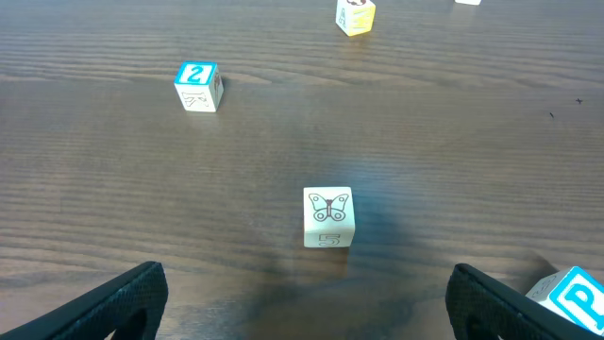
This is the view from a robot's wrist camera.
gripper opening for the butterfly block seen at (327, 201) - 0.029 m
